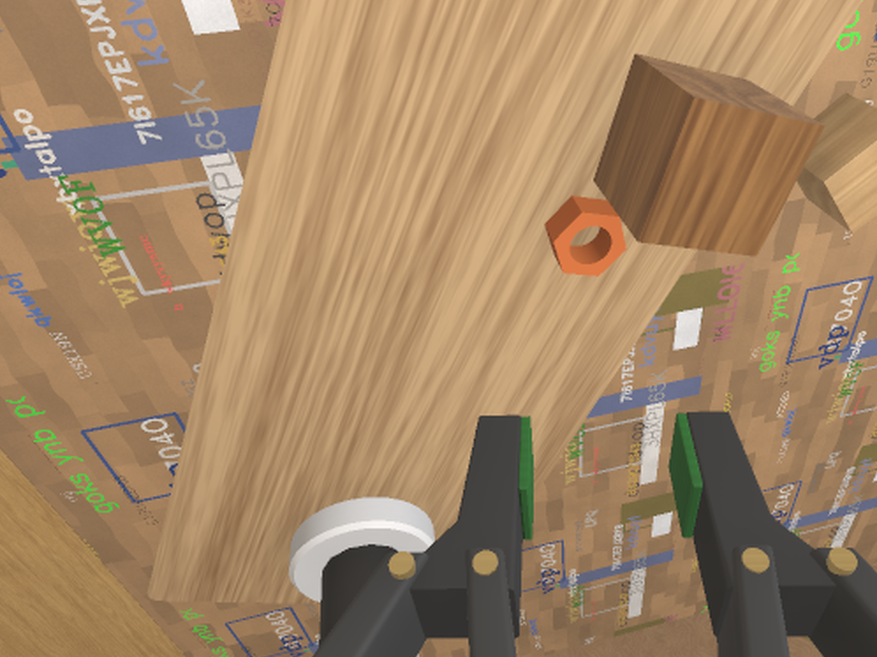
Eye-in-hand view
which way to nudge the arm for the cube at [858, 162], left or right right
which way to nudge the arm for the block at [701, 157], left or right right
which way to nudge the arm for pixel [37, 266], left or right left
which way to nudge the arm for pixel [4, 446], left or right left
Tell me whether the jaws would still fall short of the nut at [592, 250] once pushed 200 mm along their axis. nope
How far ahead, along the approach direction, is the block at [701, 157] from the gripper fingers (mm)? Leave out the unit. 117
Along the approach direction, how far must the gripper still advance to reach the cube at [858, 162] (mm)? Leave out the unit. 157
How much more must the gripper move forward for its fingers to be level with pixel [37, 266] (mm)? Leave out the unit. 109
